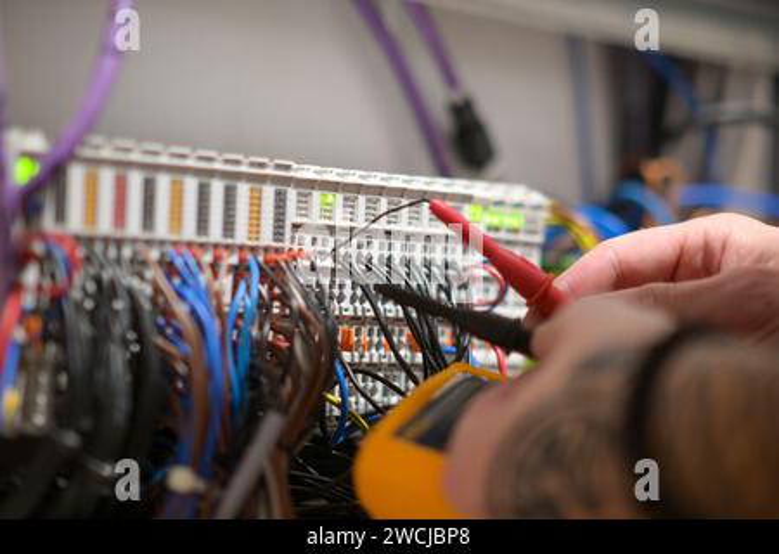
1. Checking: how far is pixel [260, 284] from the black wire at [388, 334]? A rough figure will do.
6 cm
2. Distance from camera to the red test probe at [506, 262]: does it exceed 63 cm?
no
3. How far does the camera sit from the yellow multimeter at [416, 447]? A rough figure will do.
40 cm
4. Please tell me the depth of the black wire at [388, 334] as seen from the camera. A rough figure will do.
48 cm
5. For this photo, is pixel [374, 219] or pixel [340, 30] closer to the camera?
pixel [374, 219]
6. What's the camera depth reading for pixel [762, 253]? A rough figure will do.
52 cm
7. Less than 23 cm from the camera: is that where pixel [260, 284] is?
no
